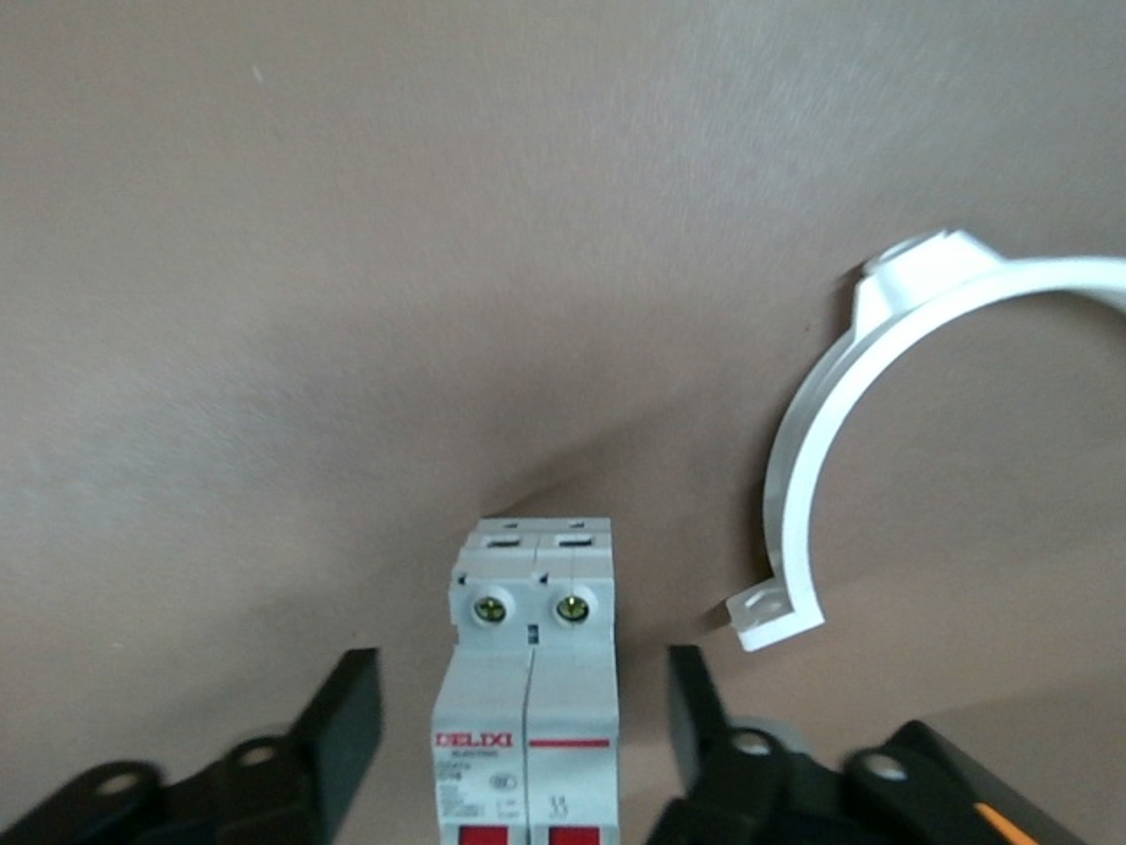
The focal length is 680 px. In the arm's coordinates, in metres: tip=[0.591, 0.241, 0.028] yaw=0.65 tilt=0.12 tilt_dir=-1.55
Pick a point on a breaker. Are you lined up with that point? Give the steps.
Breaker: at (530, 706)
Where the gripper would land: (522, 673)
Error right in the picture ≈ 0.006 m
Error up in the picture ≈ 0.014 m, after correcting for the viewing angle (in raw pixels, the point is below the landing spot)
Picture right, in the arm's axes = (cos(yaw), sin(yaw)) = (cos(0.65), sin(0.65)) = (0.796, 0.605)
Picture up, in the arm's axes = (-sin(yaw), cos(yaw)) = (-0.605, 0.796)
Move = error right × picture right + error up × picture up = 0.006 × (0.796, 0.605) + 0.014 × (-0.605, 0.796) = (-0.004, 0.015) m
Target = tip + move = (0.591, 0.241) + (-0.004, 0.015) = (0.587, 0.256) m
Length of the move = √((-0.004)² + 0.015²) = 0.016 m
Lined up (within 0.02 m)? 0.016 < 0.02, so yes
